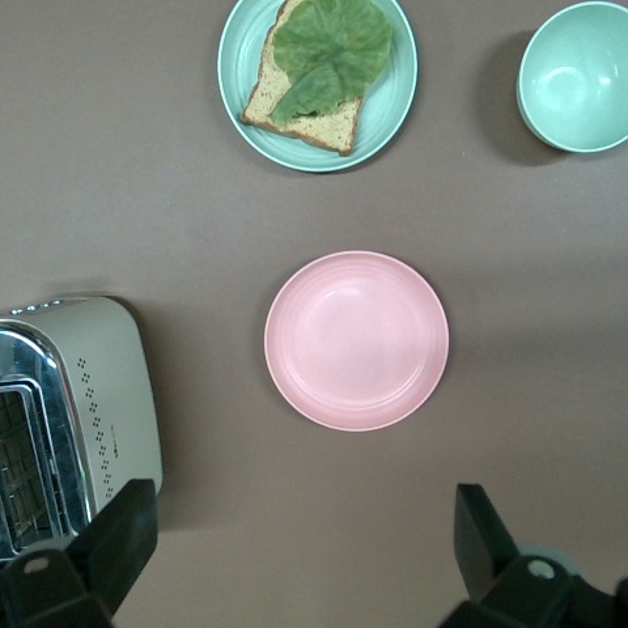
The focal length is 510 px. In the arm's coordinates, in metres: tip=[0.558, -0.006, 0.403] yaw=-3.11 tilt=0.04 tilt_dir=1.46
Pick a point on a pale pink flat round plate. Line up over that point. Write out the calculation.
Pale pink flat round plate: pixel (356, 340)
Where the gripper would land: (331, 330)
Gap right in the image ≈ 0.027 m
Gap up in the image ≈ -0.012 m
Image right, in the arm's axes = (cos(yaw), sin(yaw)) = (cos(-3.11), sin(-3.11)) = (-1.000, -0.032)
Image up, in the arm's axes = (-sin(yaw), cos(yaw)) = (0.032, -1.000)
Move = gap right × image right + gap up × image up = 0.027 × (-1.000, -0.032) + (-0.012) × (0.032, -1.000) = (-0.027, 0.011) m
Target = tip + move = (0.558, -0.006) + (-0.027, 0.011) = (0.531, 0.005) m
Length of the move = √((-0.027)² + 0.011²) = 0.029 m
Lined up to begin with (within 0.02 m)? 0.029 ≥ 0.02, so no
